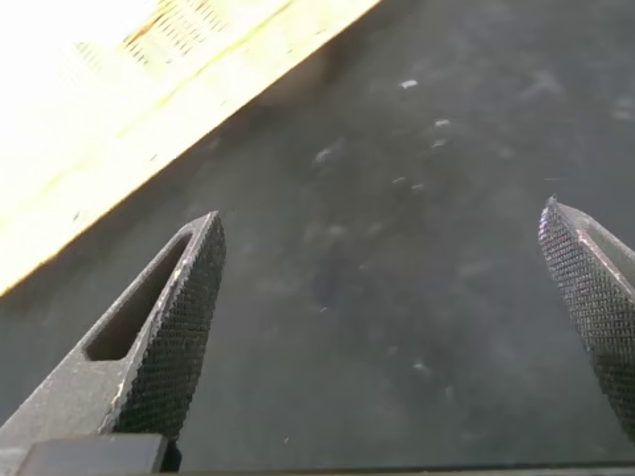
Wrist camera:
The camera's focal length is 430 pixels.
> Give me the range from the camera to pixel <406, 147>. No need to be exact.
about 29 cm
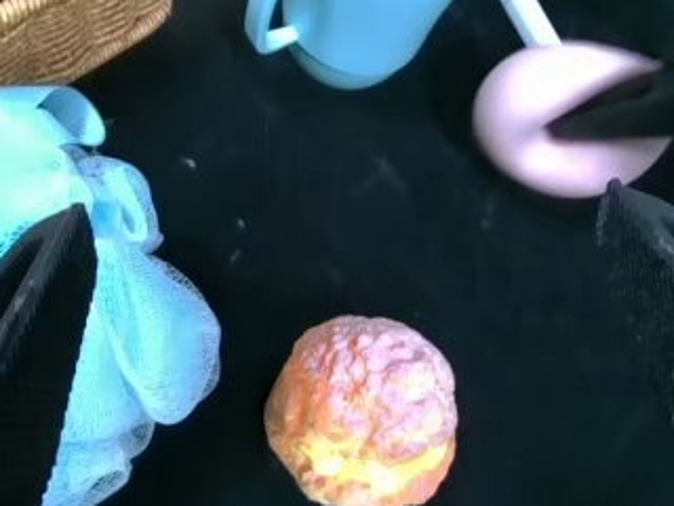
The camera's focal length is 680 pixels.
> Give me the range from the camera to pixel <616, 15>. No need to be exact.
about 44 cm
